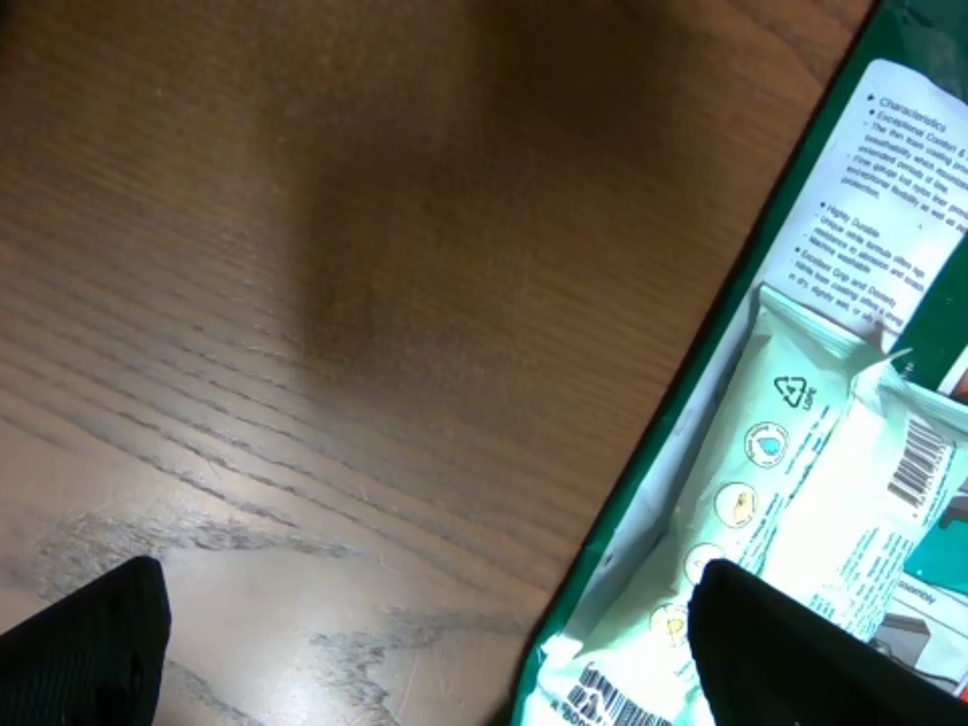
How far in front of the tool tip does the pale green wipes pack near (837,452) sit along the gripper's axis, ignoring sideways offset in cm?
8.4
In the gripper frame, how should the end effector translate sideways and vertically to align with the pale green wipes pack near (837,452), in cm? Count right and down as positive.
[11.8, 3.1]
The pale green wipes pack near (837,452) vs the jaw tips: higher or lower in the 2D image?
higher
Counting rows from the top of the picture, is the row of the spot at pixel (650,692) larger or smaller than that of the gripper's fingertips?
larger
